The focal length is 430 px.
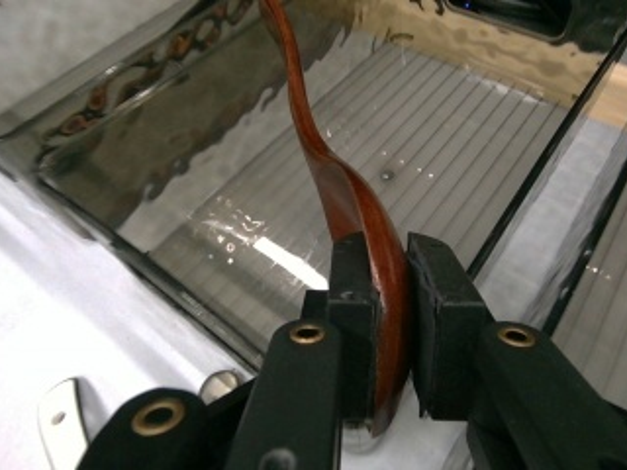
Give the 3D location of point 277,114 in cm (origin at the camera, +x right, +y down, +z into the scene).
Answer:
(-2.2, -7.5, 26.6)

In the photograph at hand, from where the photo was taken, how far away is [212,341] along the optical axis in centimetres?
20.1

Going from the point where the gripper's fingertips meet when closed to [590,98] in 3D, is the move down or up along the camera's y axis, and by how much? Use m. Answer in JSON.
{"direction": "up", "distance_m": 0.063}

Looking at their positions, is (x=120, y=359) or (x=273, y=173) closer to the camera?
(x=120, y=359)

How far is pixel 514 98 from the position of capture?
270 mm

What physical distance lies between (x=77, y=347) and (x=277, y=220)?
0.373 ft

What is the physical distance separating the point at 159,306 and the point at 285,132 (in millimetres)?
131

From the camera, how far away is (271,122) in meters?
0.265

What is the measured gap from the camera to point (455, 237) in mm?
217

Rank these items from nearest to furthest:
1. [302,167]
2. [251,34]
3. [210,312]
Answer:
1. [210,312]
2. [251,34]
3. [302,167]

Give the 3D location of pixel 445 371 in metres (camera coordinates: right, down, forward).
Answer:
(0.022, 0.023, 0.070)

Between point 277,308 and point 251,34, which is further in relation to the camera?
point 251,34

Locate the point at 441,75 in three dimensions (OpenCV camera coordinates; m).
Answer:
(0.089, -0.111, 0.289)

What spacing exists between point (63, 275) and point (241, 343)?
0.158 metres

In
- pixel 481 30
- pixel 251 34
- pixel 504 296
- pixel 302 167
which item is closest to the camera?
pixel 504 296

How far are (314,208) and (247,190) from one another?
42 millimetres

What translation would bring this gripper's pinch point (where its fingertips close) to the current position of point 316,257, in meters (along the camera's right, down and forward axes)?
(-0.015, 0.005, 0.108)

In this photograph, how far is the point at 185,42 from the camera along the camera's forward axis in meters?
0.217

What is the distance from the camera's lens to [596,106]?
0.816ft

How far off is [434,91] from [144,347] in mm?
232

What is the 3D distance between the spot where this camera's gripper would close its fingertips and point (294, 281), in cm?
10.7

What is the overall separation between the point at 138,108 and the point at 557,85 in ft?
0.817

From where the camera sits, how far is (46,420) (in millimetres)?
189

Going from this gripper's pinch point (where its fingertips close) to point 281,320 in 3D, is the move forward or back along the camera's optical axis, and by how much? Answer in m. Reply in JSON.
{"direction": "forward", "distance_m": 0.091}

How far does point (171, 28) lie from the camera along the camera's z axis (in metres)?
0.211

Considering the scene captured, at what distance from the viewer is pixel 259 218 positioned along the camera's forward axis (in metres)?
0.238
